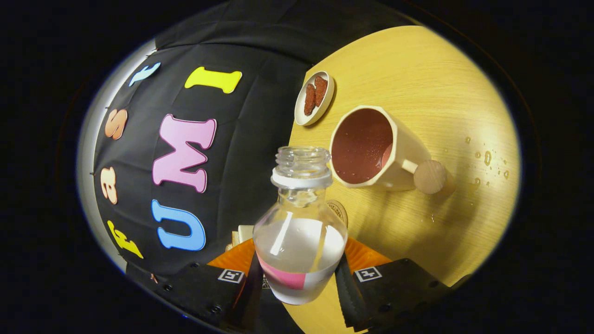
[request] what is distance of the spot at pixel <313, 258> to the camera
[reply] 3.1 inches
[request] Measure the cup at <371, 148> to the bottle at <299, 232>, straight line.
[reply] 6.8 inches
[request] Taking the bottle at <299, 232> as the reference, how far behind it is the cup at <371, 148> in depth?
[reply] 4.5 inches
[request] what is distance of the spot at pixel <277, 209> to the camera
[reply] 3.6 inches
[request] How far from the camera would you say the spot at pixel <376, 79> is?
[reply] 9.3 inches
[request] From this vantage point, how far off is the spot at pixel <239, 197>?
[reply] 25.1 inches
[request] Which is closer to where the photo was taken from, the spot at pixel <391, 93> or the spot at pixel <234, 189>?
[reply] the spot at pixel <391, 93>
